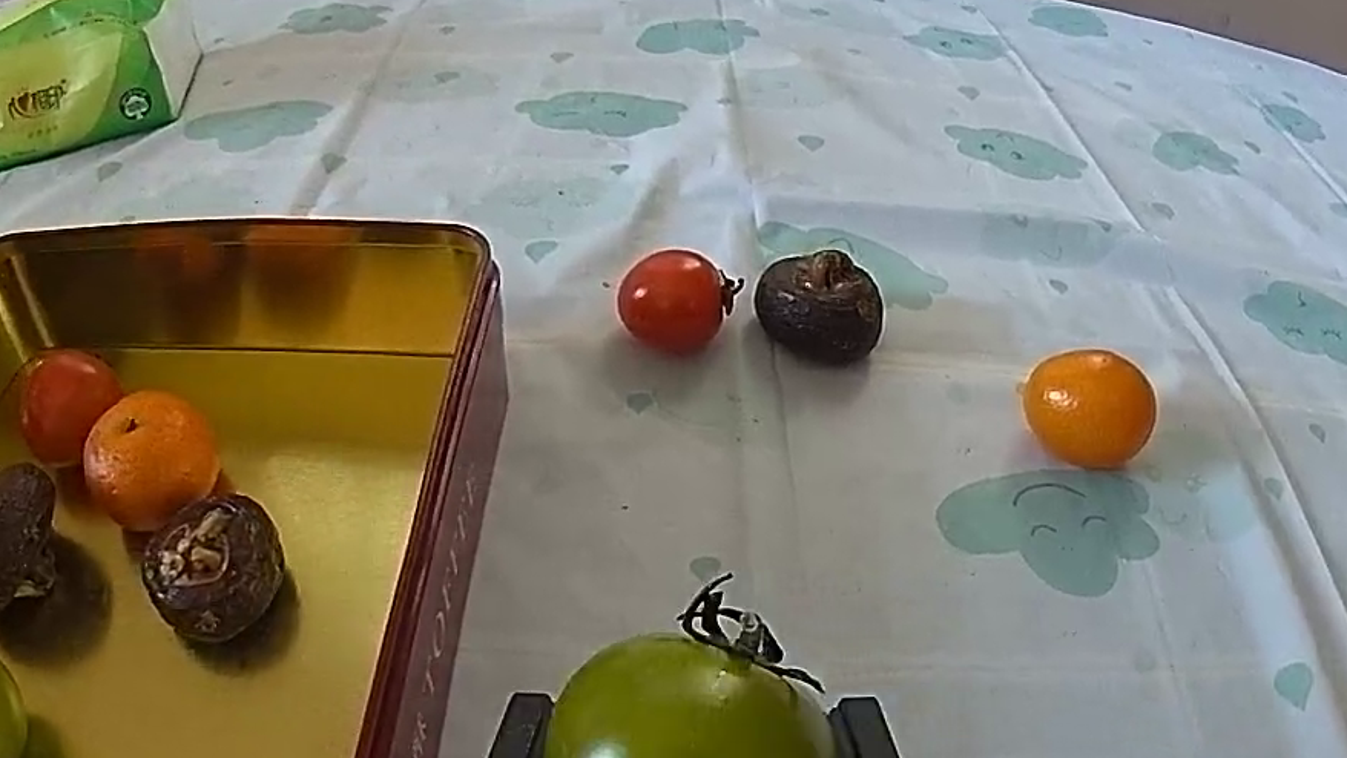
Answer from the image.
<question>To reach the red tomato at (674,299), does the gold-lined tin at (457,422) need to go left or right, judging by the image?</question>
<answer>Right</answer>
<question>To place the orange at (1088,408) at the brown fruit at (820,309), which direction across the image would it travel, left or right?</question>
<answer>Left</answer>
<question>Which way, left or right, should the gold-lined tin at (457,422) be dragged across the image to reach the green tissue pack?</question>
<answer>Left</answer>
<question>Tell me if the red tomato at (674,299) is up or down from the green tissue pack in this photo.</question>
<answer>Down</answer>
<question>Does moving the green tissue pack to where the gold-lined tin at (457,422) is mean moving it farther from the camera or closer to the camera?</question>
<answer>Closer</answer>
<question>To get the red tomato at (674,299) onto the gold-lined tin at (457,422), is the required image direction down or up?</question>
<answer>Down</answer>
